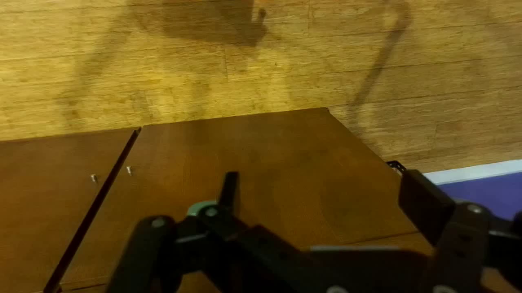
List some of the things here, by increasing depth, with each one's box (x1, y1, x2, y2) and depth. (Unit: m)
- brown wooden cabinet: [61, 109, 415, 290], 0.754 m
- brown wooden cabinet: [0, 129, 134, 293], 0.792 m

